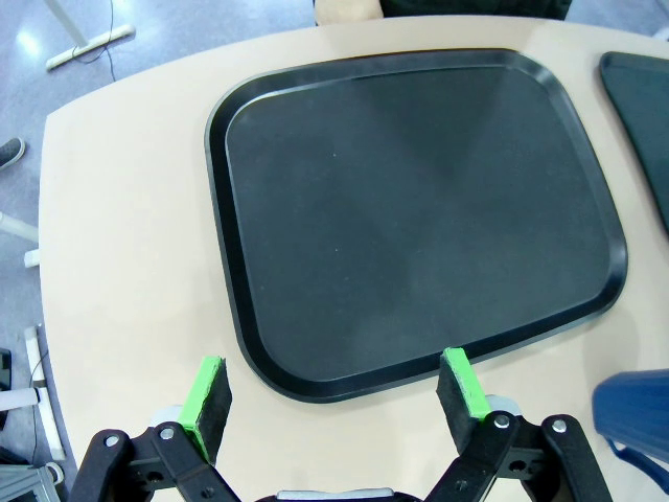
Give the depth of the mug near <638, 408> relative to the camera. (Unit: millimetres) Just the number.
201

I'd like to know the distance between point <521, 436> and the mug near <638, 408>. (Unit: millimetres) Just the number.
217

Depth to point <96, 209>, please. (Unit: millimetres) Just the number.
283

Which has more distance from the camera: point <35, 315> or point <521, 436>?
point <35, 315>

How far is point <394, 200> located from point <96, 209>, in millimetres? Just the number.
253

